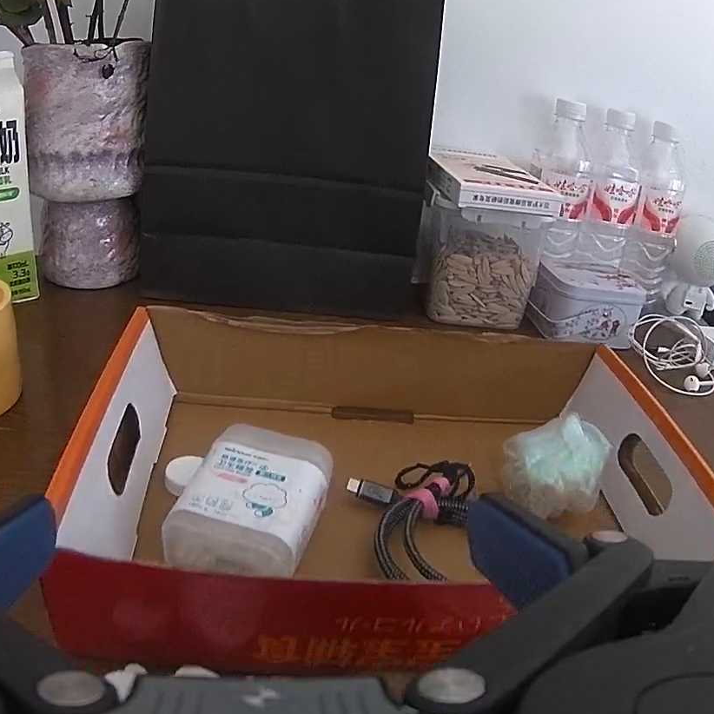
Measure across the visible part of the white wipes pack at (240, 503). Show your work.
Actual size ≈ 6.7 cm
Opposite edges: (183, 487), (316, 525)
Size in the image = √((316 - 183)² + (525 - 487)²) = 138 px
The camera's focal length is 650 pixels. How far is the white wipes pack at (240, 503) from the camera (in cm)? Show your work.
Depth = focal length × actual size / size in the image = 650 × 6.7 / 138 = 31.6 cm
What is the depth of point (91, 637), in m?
0.247
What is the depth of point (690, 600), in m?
0.068
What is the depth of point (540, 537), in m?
0.108
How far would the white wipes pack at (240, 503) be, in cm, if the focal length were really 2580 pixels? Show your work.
Depth = focal length × actual size / size in the image = 2580 × 6.7 / 138 = 125.3 cm
